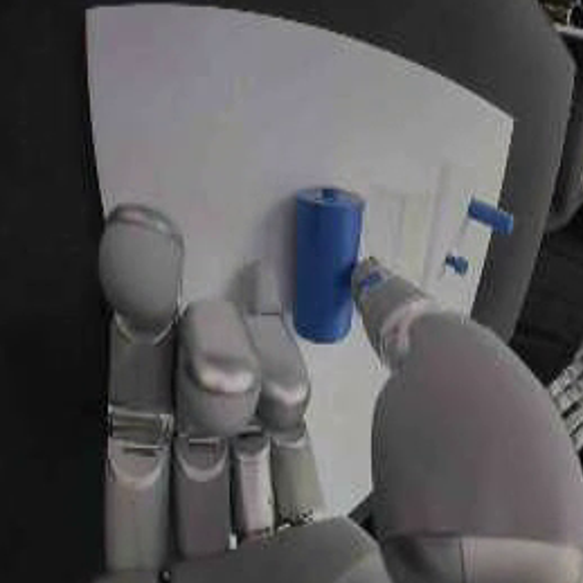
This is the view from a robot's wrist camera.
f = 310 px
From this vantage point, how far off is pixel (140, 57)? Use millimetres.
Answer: 97mm
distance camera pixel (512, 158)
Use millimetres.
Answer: 318mm
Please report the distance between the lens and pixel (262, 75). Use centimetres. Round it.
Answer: 13cm
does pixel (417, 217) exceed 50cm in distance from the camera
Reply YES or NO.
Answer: NO
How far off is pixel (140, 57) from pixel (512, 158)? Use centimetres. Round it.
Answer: 41cm
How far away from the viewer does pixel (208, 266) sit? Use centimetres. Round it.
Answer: 14cm
